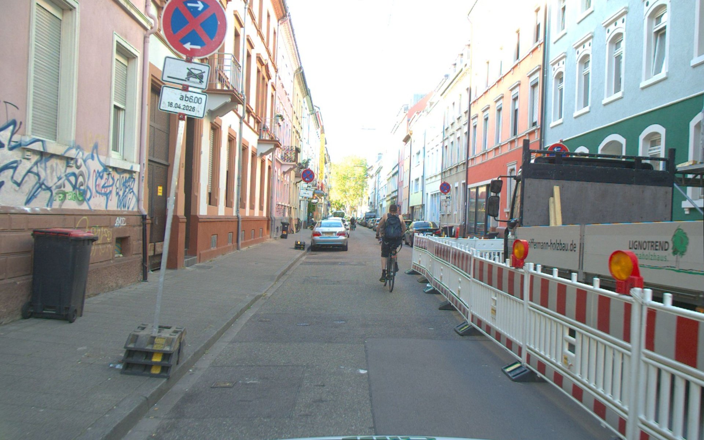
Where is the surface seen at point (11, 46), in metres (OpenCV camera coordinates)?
(-3.94, -1.84, 6.74)

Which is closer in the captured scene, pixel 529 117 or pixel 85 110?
pixel 85 110

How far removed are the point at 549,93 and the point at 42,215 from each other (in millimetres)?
20549

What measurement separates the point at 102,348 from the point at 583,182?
23.4 ft

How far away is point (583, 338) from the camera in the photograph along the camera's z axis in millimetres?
4754

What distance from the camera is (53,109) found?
26.2ft

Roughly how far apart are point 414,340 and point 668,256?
327 cm

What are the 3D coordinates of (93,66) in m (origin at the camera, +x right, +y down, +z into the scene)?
(-3.98, -2.15, 8.90)

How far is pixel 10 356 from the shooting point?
5.31 m

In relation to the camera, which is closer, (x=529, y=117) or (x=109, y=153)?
(x=109, y=153)

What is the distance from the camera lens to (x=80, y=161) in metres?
8.50

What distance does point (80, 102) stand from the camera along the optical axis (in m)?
8.47

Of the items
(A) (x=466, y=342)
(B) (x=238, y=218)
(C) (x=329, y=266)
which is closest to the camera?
(A) (x=466, y=342)

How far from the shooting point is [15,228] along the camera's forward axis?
676cm

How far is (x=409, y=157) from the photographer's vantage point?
7153 centimetres

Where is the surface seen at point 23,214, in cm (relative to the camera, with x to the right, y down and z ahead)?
(-393, -2, 697)

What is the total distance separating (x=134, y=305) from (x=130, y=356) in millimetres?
2925

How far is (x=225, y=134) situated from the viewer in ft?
61.4

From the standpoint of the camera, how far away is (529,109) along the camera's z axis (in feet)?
85.8

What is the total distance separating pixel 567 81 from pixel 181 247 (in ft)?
50.2

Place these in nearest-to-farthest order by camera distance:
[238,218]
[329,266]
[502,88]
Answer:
[329,266] → [238,218] → [502,88]

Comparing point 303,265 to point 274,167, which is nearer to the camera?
point 303,265

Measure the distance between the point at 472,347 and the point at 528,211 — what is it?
3082mm
